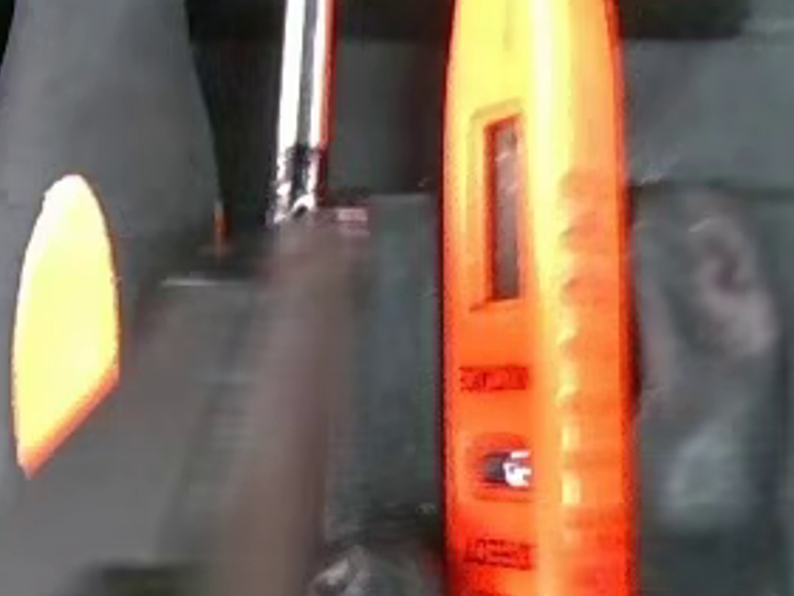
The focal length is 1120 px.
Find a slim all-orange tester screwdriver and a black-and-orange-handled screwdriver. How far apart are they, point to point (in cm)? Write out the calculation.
Slim all-orange tester screwdriver: pixel (538, 213), depth ≈ 10.0 cm
Black-and-orange-handled screwdriver: pixel (86, 128), depth ≈ 9.9 cm
Gap across the image ≈ 4.1 cm
Depth gap = 10.0 - 9.9 = 0.1 cm
Total distance = √(gap across the image² + depth gap²) = √(4.1² + 0.1²) = 4.1 cm
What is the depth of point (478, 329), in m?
0.10
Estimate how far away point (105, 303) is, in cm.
9.5
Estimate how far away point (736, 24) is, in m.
0.12
